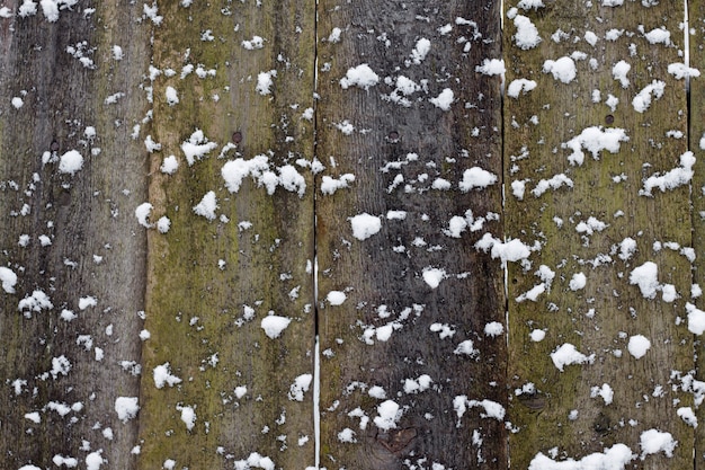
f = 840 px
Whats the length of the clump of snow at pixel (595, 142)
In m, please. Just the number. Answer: 0.049
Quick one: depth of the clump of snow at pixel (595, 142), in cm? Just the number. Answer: 65.1
